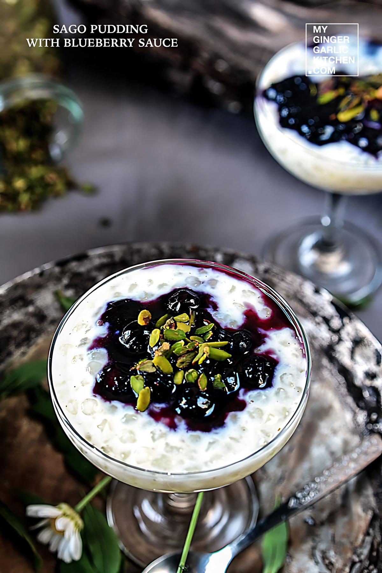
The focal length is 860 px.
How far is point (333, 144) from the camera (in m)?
0.430
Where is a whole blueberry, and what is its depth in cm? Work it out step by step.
Pixel: (115, 383)
Edges: (103, 368), (130, 401)
Apparent size = √((130 - 103)² + (401 - 368)²) = 43 px
True size ≈ 1.5 cm
Distance = focal length · true size / apparent size = 860 · 1.5 / 43 = 30.0 cm
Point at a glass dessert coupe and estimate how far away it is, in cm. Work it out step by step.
Pixel: (192, 401)
Edges: (172, 550), (185, 259)
Apparent size = √((185 - 172)² + (550 - 259)²) = 291 px
True size ≈ 10.5 cm
Distance = focal length · true size / apparent size = 860 · 10.5 / 291 = 31.0 cm
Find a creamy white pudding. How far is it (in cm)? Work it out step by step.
Pixel: (151, 428)
Edges: (52, 389), (306, 378)
Apparent size = √((306 - 52)² + (389 - 378)²) = 254 px
True size ≈ 9.0 cm
Distance = focal length · true size / apparent size = 860 · 9.0 / 254 = 30.5 cm
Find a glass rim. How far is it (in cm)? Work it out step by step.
Pixel: (194, 263)
Edges: (50, 389), (306, 338)
Apparent size = √((306 - 50)² + (389 - 338)²) = 261 px
True size ≈ 10.0 cm
Distance = focal length · true size / apparent size = 860 · 10.0 / 261 = 33.0 cm
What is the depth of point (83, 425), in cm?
29.9
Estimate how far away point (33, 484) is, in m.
0.371
